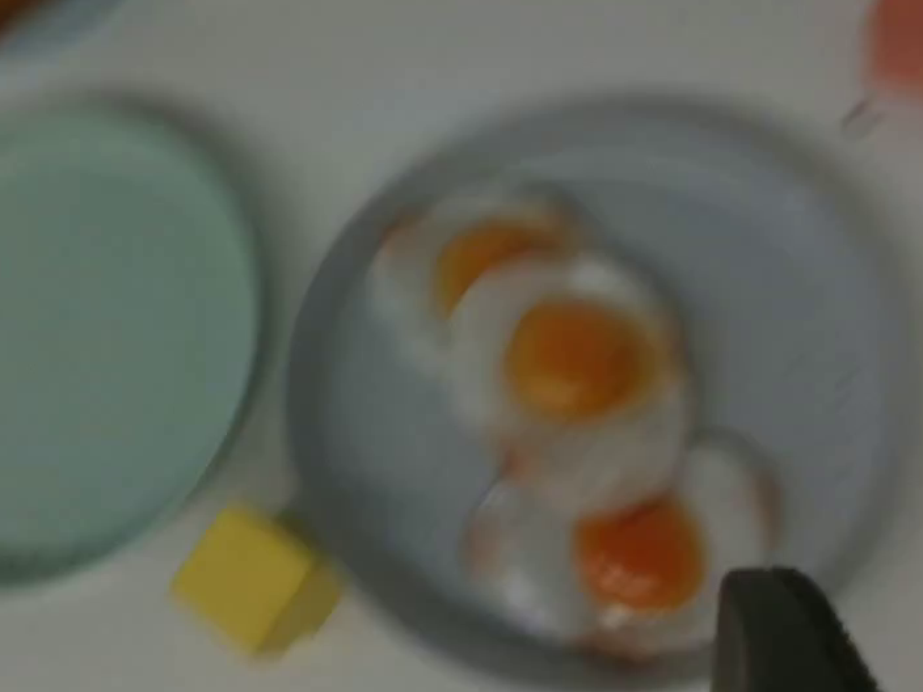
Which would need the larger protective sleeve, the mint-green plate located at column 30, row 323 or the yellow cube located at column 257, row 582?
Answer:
The mint-green plate
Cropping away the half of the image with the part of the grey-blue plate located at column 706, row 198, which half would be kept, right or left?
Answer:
Left
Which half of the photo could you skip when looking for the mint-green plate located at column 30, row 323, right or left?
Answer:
Right
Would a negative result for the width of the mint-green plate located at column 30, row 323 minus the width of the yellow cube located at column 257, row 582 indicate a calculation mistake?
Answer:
Yes
